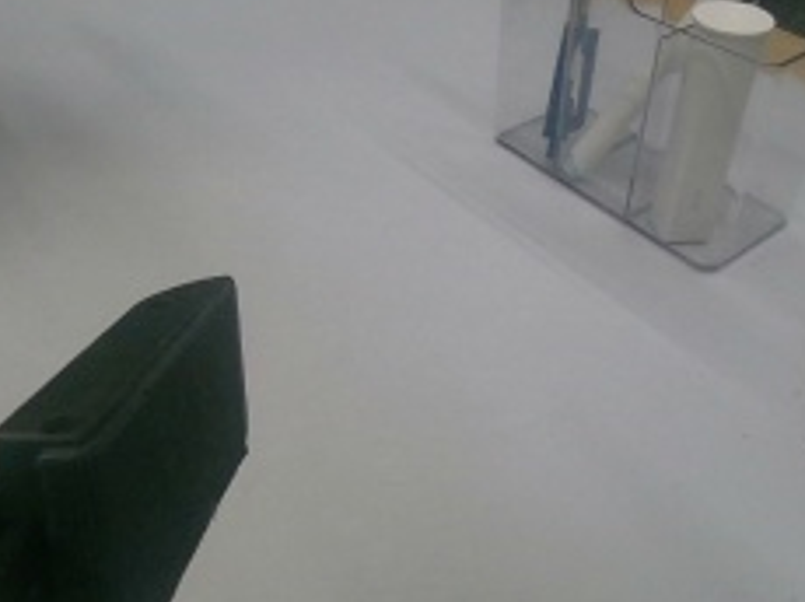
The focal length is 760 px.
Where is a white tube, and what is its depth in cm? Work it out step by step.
Location: (733, 26)
Endpoints: (676, 239), (736, 5)
Apparent span = sqrt((736 - 676)^2 + (239 - 5)^2) = 242 px
Real span: about 8.6 cm
Distance from the camera = focal length * real span / apparent span = 760 * 8.6 / 242 = 27.0 cm
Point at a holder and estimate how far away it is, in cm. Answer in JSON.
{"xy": [666, 89], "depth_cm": 26.8}
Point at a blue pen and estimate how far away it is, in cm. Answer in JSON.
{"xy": [579, 36], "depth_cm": 29.0}
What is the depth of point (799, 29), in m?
0.274
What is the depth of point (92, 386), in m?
0.069
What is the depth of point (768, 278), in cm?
29.2
